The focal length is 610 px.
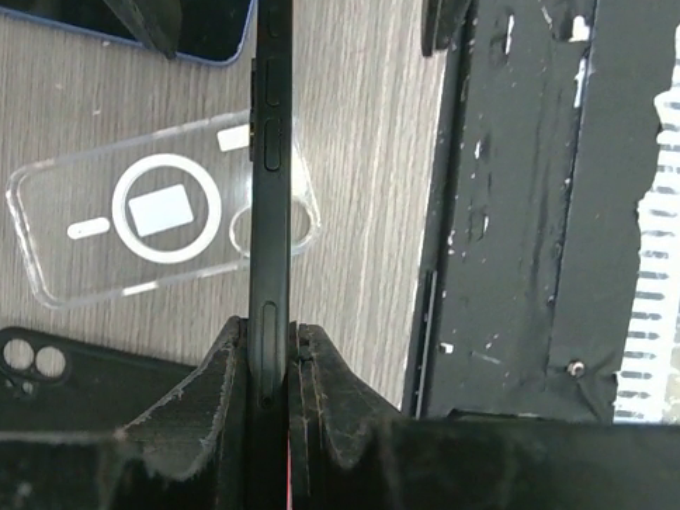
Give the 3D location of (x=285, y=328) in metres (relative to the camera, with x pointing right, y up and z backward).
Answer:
(-0.010, -0.014, -0.112)

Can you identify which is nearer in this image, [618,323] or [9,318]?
[9,318]

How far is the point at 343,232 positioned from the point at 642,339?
17.0cm

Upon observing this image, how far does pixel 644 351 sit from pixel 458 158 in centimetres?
14.4

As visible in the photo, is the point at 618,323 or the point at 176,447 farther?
the point at 618,323

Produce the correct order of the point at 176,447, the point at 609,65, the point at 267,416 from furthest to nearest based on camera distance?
the point at 609,65 > the point at 267,416 > the point at 176,447

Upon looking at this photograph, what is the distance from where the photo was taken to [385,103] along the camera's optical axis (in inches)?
12.38

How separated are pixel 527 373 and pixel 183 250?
19.4 cm

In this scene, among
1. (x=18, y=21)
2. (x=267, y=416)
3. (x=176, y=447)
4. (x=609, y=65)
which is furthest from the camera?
(x=609, y=65)

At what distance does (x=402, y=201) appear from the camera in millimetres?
320

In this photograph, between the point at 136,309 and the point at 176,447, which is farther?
the point at 136,309

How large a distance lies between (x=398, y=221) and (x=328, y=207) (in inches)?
1.48

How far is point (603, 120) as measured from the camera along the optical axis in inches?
12.69

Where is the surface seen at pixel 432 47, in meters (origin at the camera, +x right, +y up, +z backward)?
(0.019, 0.045, -0.133)

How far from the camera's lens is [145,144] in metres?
0.304

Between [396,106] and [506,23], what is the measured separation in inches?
2.73

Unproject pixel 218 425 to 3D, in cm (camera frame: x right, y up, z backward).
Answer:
(-1.7, -2.3, -8.2)

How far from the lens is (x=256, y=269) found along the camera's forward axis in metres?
0.115

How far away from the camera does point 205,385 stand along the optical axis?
0.097 m

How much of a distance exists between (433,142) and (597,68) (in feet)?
0.298

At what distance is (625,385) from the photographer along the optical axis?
337 millimetres

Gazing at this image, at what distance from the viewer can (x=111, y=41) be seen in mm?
297

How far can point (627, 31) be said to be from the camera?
31.9cm
